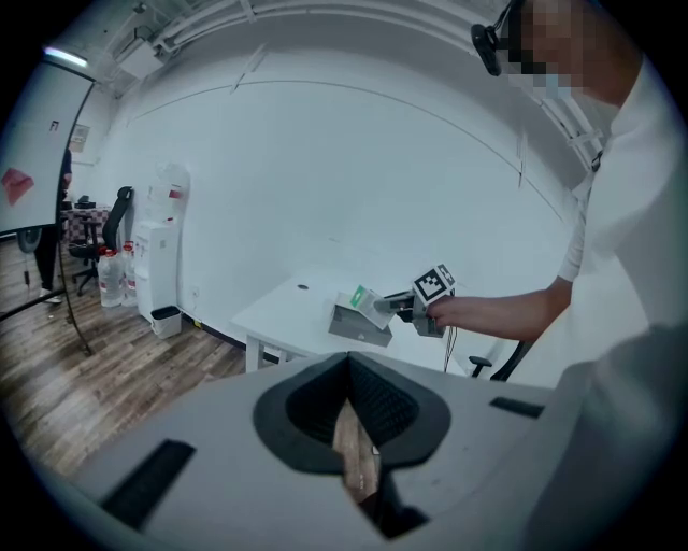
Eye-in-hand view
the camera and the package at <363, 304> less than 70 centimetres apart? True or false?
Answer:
True.
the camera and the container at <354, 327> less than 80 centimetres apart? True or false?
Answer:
True.
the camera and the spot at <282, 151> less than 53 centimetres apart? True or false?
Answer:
False.
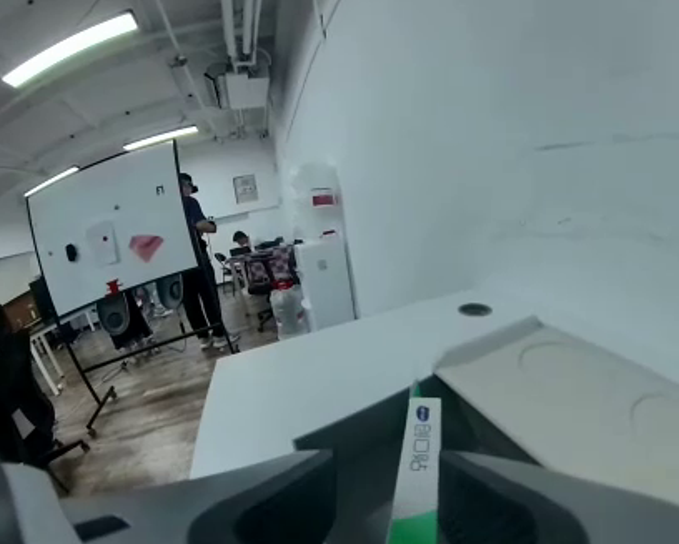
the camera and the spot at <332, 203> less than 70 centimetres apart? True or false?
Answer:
False.
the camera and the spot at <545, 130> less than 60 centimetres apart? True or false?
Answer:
True.
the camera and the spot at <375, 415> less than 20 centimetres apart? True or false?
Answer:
True.
